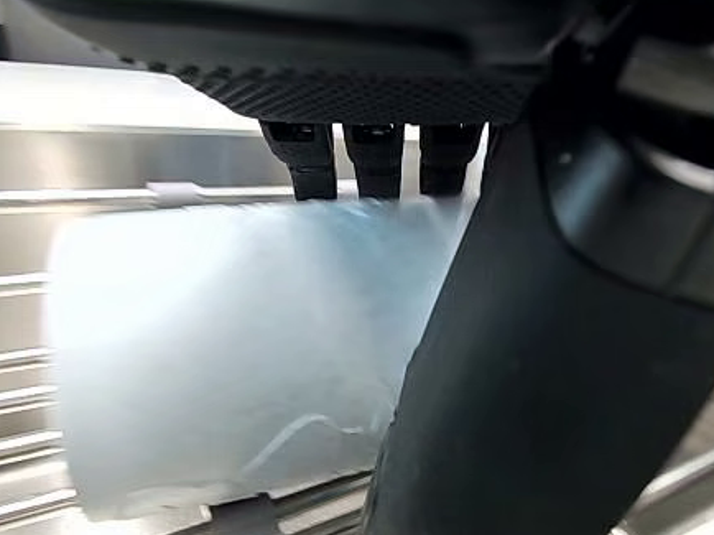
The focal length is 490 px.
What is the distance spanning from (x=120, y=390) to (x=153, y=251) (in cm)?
2.5

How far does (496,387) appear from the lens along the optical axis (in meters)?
0.059

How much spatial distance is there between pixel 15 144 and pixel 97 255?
21.2 centimetres

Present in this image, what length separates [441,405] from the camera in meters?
0.066

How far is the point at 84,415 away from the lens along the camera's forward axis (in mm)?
84

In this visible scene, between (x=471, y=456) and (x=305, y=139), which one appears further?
(x=305, y=139)

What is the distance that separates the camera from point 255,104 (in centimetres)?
7.7

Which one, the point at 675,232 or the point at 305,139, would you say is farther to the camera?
the point at 305,139

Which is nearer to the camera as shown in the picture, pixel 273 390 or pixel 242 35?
pixel 242 35

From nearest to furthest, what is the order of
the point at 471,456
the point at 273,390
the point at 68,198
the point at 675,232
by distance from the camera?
the point at 675,232
the point at 471,456
the point at 273,390
the point at 68,198

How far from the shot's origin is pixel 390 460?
7.9 cm

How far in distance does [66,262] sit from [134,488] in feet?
0.132

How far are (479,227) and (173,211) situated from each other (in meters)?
0.066

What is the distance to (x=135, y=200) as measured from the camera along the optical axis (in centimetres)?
20.0

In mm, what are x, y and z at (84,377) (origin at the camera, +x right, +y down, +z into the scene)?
(-43, 18, 85)

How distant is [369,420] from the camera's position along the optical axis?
9.7cm

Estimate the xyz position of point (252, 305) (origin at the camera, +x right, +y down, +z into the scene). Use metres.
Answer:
(-0.019, 0.007, 0.092)

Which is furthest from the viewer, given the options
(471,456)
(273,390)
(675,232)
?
(273,390)

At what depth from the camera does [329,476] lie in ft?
0.337

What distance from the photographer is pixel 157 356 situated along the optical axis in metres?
0.087

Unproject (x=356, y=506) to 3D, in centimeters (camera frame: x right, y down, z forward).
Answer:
(0.0, 5.7, 11.9)

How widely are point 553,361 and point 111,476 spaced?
7.4 cm
